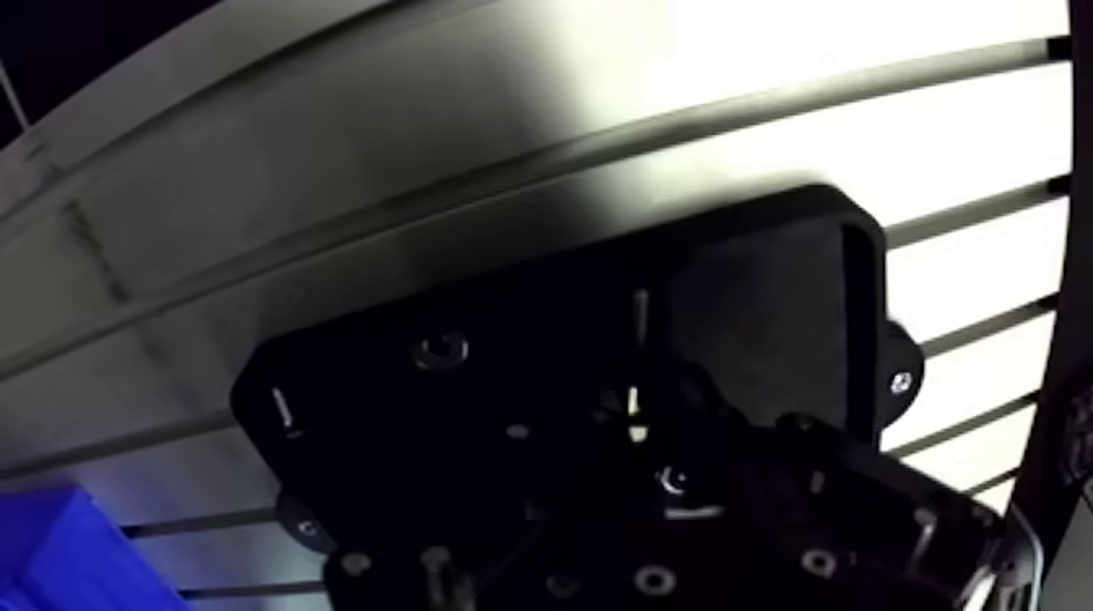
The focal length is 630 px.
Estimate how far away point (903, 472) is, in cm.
11.0
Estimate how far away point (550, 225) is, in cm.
17.0
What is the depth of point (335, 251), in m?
0.174
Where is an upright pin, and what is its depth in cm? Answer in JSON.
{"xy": [640, 317], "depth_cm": 17.2}
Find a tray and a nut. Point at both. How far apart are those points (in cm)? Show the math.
Tray: at (814, 277), depth: about 17.1 cm
Nut: at (439, 350), depth: about 18.3 cm
Difference across the image: about 11.3 cm
Depth difference = 18.3 - 17.1 = 1.2 cm
Distance = sqrt(difference across the image^2 + depth difference^2) = sqrt(11.3^2 + 1.2^2) = 11.4 cm
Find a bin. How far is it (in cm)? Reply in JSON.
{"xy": [65, 559], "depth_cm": 20.4}
